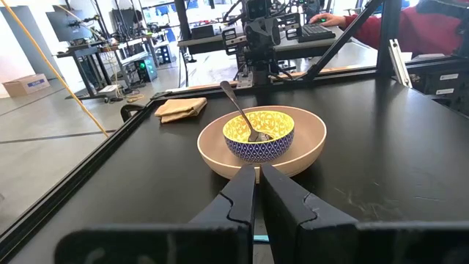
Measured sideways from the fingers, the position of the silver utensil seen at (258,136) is 2.8 centimeters right.
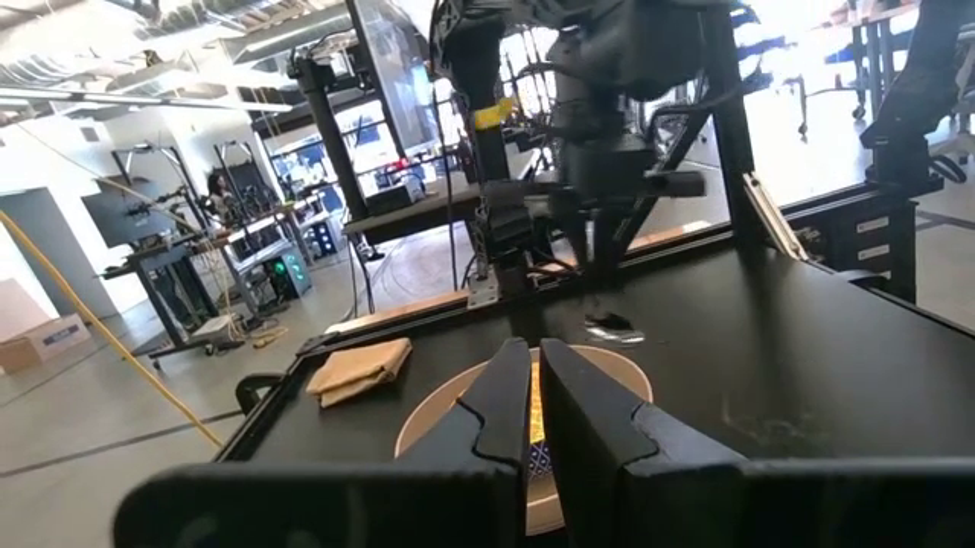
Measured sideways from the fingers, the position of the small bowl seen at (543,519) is 2.5 centimeters right.
